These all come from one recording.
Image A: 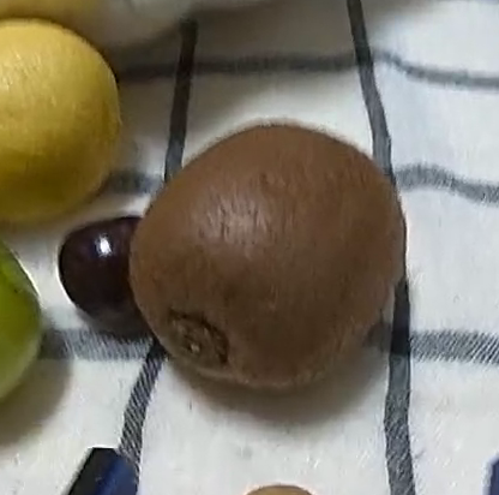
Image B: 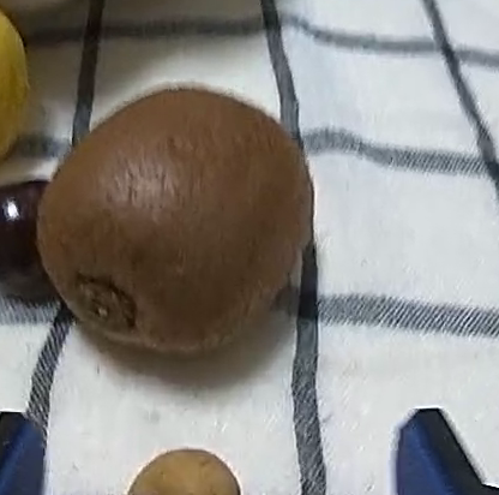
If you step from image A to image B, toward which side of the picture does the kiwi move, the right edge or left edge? left edge
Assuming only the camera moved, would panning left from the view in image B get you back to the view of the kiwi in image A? yes
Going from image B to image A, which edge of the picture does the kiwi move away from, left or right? left
